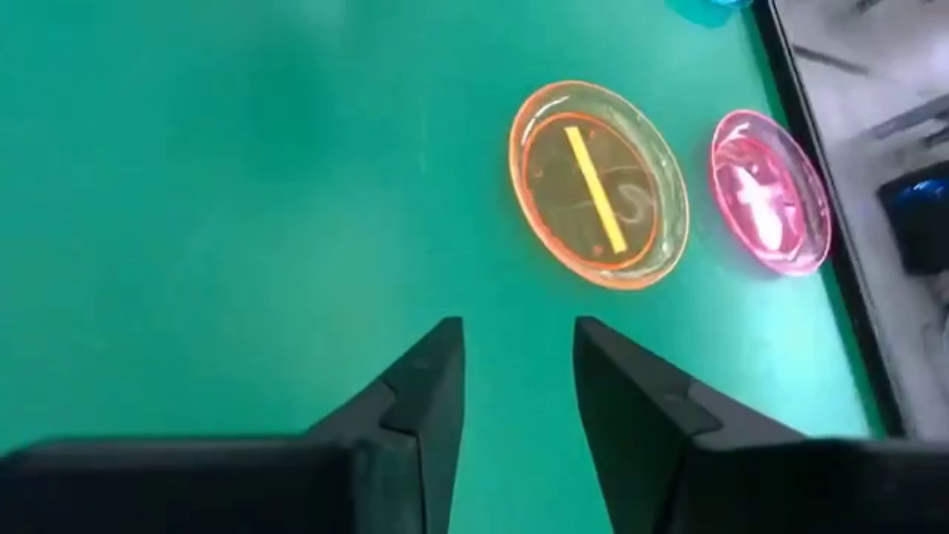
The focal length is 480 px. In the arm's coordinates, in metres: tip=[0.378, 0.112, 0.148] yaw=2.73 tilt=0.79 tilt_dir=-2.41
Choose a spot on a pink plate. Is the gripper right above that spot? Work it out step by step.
Pink plate: pixel (768, 192)
Going straight down, the gripper lands at: (378, 396)
Error right in the image: about 0.344 m
Error up in the image: about 0.190 m
Image right, in the arm's axes = (cos(yaw), sin(yaw)) = (cos(2.73), sin(2.73)) = (-0.916, 0.400)
Image up, in the arm's axes = (-sin(yaw), cos(yaw)) = (-0.400, -0.916)
Move = error right * image right + error up * image up = 0.344 * (-0.916, 0.400) + 0.190 * (-0.400, -0.916) = (-0.391, -0.036) m
New position = tip + move = (0.378, 0.112) + (-0.391, -0.036) = (-0.013, 0.076) m
Distance to move = sqrt((-0.391)^2 + (-0.036)^2) = 0.393 m
Lined up (within 0.02 m)? 0.393 >= 0.02, so no
